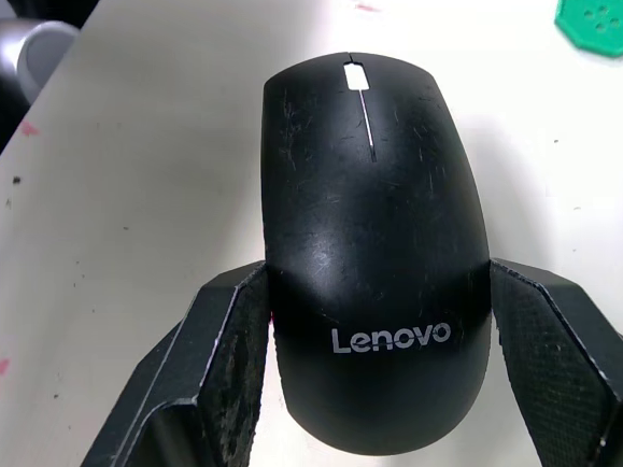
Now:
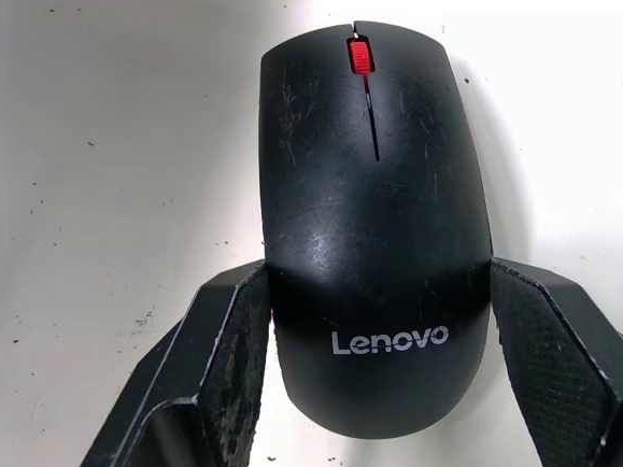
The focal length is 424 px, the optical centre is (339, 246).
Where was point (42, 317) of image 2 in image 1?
[79, 375]
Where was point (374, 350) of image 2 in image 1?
moved
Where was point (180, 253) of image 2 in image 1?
hidden
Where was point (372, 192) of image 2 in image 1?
moved
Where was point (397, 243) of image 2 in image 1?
moved
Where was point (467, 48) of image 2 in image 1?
hidden
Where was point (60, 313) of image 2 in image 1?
[95, 370]
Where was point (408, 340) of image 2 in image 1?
moved
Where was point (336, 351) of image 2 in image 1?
moved
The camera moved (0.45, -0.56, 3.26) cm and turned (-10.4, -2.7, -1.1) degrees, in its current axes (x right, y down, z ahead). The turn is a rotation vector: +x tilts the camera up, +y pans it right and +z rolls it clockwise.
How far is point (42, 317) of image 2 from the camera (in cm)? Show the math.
In image 1: (79, 375)
Lens distortion: small
With the camera's turn undone = (79, 375) rotated by (10.4, 2.7, 1.1) degrees = (113, 288)
Disparity in x = 113 - 42 = 71 px
Pixels from centre = 113 - 339 = -226 px
Depth = (focal length · move right - pixels from centre · move ahead) / disparity = (424 · 0.45 - (-226) · 3.26) / 71 = (190.8 - (-736.76)) / 71 = 927.56 / 71 = 13.1 cm
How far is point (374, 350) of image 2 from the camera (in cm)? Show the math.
In image 1: it moved, so can't triangulate
Estimated depth ≈ 9.3 cm
